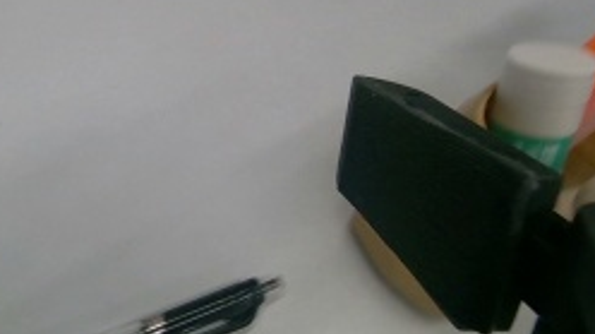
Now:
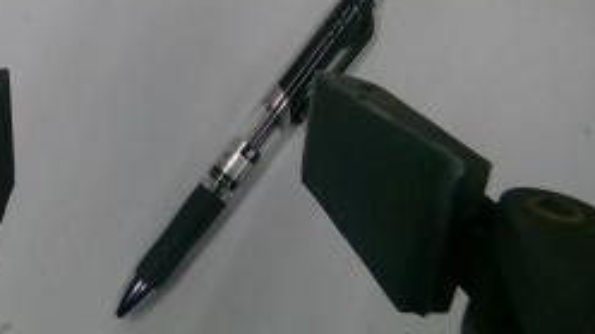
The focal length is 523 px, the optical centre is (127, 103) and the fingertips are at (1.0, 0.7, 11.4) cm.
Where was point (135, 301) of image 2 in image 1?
out of view
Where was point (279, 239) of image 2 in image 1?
out of view
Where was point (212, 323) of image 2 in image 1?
out of view
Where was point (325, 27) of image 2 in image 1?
[219, 293]
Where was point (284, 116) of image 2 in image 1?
out of view
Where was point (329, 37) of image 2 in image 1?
[219, 303]
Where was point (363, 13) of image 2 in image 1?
[252, 302]
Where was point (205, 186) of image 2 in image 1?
out of view
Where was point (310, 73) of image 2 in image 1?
[192, 322]
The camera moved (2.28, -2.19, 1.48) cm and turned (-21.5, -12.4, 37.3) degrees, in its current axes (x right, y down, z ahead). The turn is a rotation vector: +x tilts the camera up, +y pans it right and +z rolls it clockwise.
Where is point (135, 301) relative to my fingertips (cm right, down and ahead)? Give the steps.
In image 1: out of view, so can't triangulate
Depth ≈ 18.1 cm
Right of the camera = (x - centre x) × depth / focal length = (135 - 127) × 18.1 / 523 = 0.3 cm
Down from the camera = (y - centre y) × depth / focal length = (301 - 103) × 18.1 / 523 = 6.9 cm
Offset = (right, down, depth) - fingertips = (0.3, 6.9, 18.1) - (1.0, 0.7, 11.4) = (-0.7, 6.2, 6.7) cm
Is that point where the fingertips would close? no
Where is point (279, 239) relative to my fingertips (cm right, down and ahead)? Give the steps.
In image 1: out of view, so can't triangulate
Depth ≈ 17.8 cm
Right of the camera = (x - centre x) × depth / focal length = (279 - 127) × 17.8 / 523 = 5.2 cm
Down from the camera = (y - centre y) × depth / focal length = (239 - 103) × 17.8 / 523 = 4.6 cm
Offset = (right, down, depth) - fingertips = (5.2, 4.6, 17.8) - (1.0, 0.7, 11.4) = (4.2, 3.9, 6.4) cm
Is that point where the fingertips would close? no
